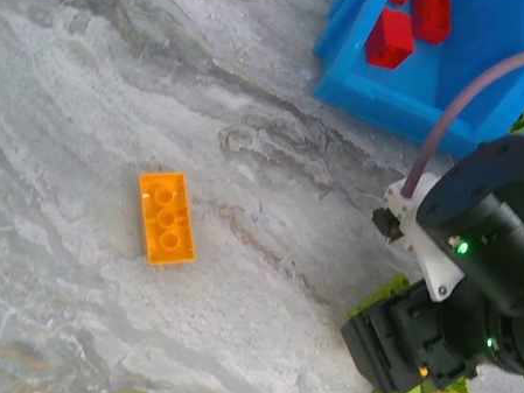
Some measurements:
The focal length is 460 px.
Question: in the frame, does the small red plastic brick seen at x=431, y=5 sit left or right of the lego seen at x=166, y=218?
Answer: Right

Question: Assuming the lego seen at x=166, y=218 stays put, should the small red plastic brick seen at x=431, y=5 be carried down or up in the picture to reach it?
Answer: Down

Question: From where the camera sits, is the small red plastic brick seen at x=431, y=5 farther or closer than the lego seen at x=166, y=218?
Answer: Farther

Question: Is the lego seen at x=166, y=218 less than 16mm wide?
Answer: No

